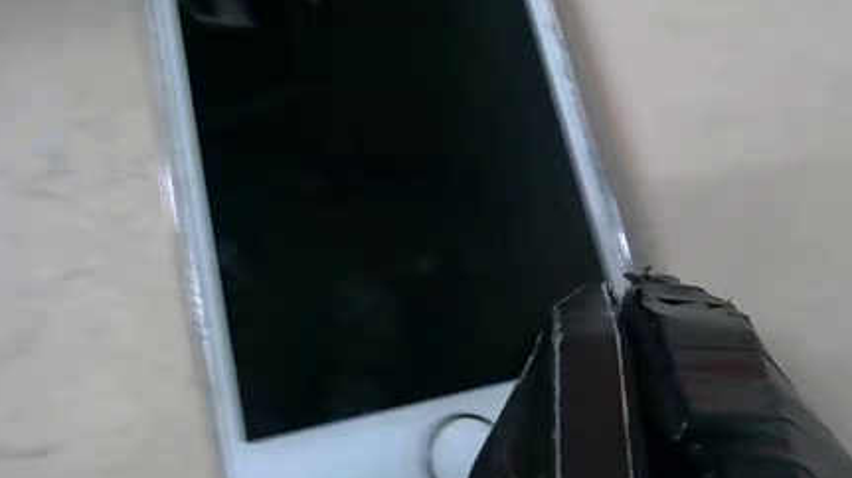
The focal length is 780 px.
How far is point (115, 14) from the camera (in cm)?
11.4
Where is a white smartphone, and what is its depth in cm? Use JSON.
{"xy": [388, 342], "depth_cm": 9.9}
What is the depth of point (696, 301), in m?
0.086
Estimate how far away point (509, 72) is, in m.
0.112
